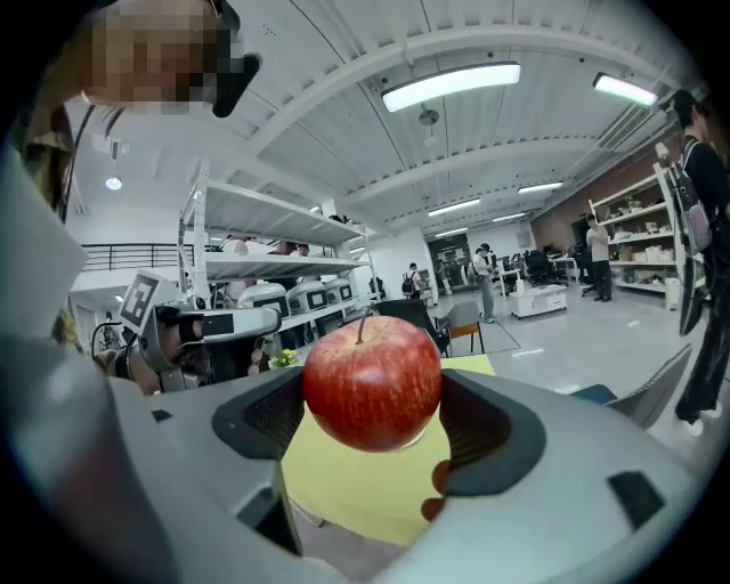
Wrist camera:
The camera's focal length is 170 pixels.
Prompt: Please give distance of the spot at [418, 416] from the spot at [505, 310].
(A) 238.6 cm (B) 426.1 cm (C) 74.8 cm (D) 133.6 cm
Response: B

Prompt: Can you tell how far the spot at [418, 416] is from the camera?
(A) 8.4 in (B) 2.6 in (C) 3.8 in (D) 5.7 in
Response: B

